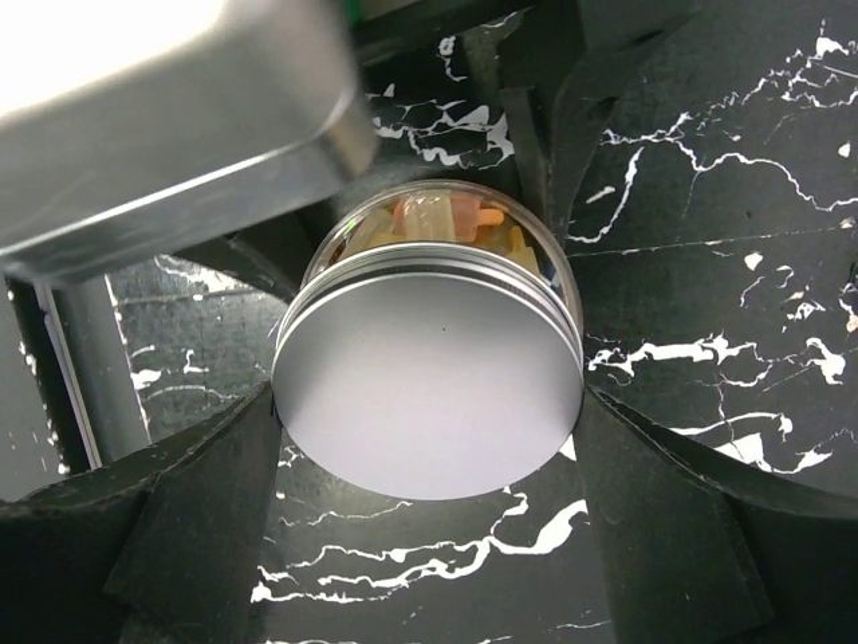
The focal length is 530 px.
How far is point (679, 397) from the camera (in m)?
0.21
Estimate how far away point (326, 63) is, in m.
0.04
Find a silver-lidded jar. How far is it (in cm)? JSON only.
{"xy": [426, 374], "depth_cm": 13.2}
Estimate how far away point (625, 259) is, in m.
0.20
